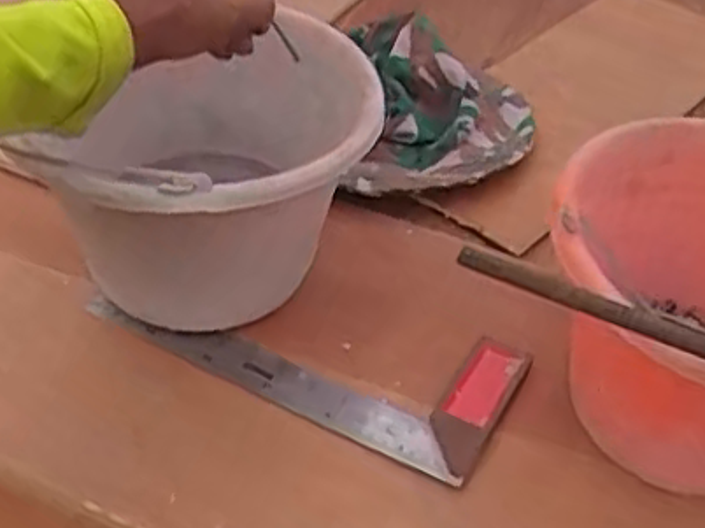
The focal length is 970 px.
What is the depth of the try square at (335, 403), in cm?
69.4
